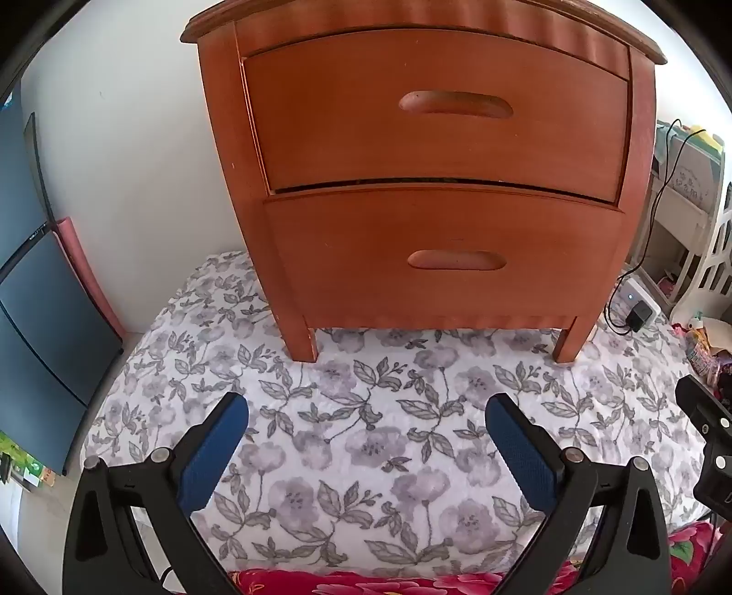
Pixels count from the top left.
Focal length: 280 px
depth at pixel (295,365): 0.441 metres
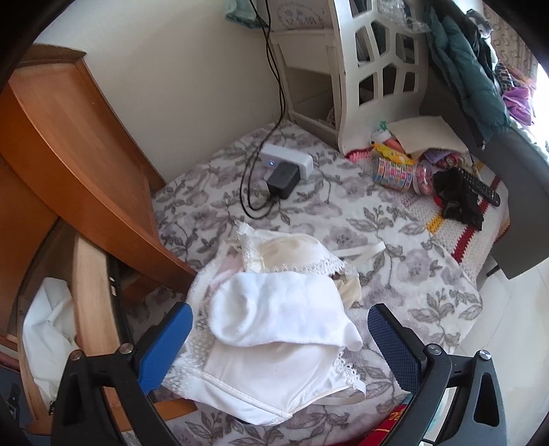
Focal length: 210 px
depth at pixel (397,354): 0.070 metres
